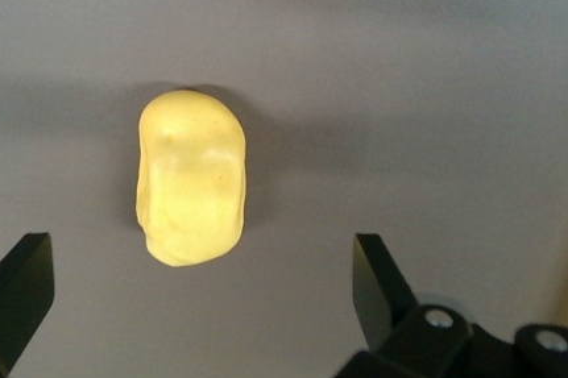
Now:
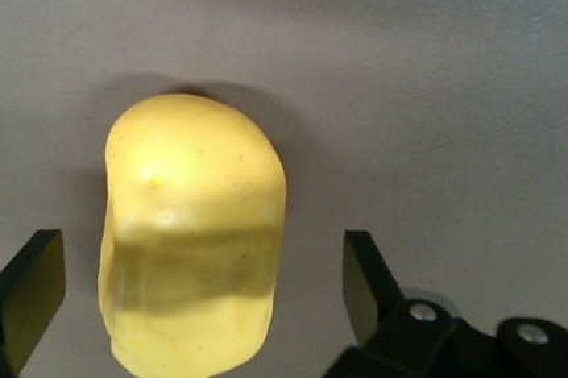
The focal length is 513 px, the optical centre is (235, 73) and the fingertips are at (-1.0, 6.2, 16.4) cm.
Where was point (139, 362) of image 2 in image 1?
[164, 249]
